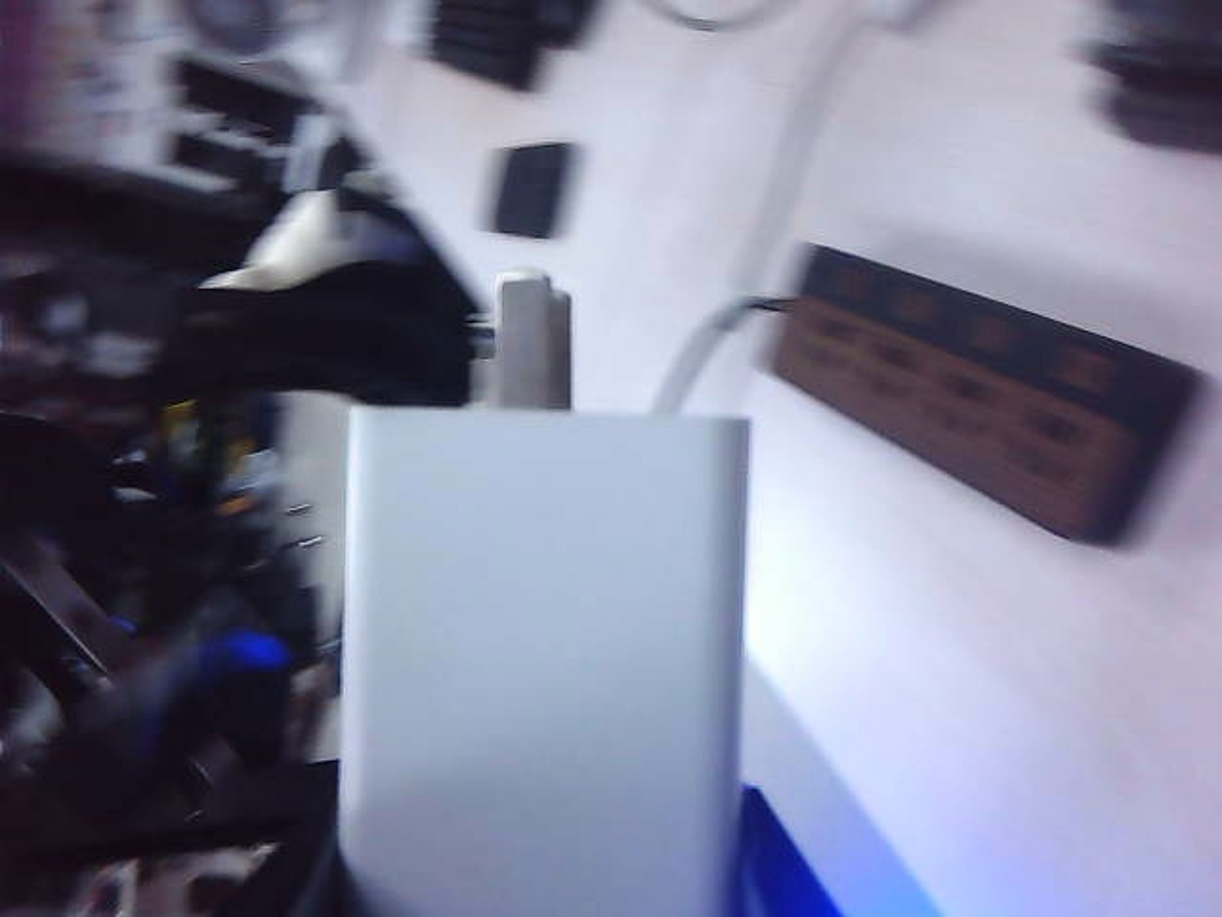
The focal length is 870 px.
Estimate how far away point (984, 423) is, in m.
0.34
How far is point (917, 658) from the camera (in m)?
0.39
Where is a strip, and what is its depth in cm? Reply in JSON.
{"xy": [982, 392], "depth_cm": 34.6}
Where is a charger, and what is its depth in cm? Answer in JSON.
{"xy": [545, 650], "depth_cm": 9.5}
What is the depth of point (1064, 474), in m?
0.31
